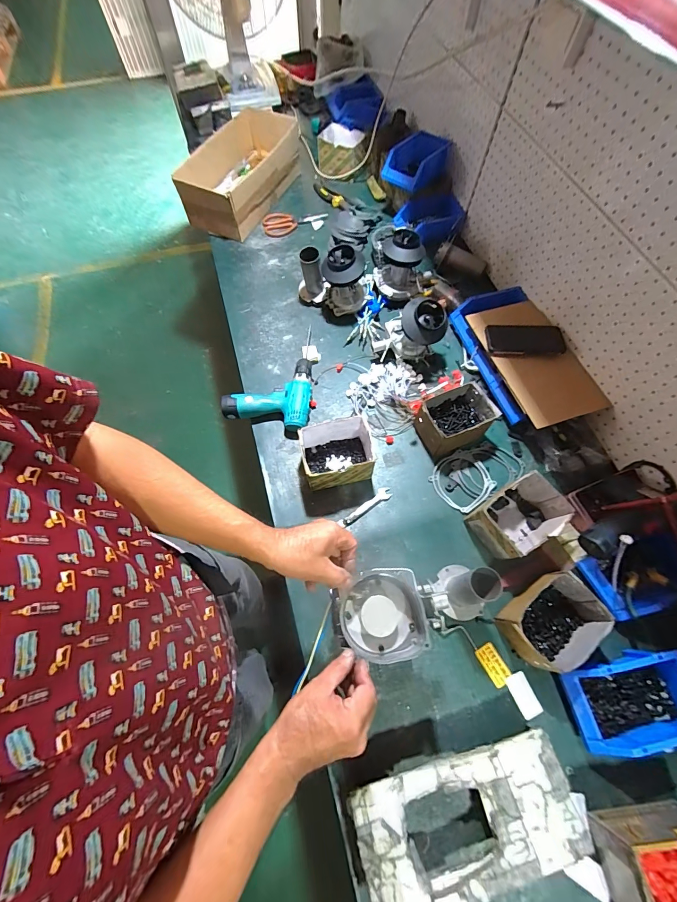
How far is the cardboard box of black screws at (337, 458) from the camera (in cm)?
75.4
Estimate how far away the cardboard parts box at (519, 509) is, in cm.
68.4
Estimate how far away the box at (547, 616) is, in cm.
61.5
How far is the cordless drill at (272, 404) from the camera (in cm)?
85.7
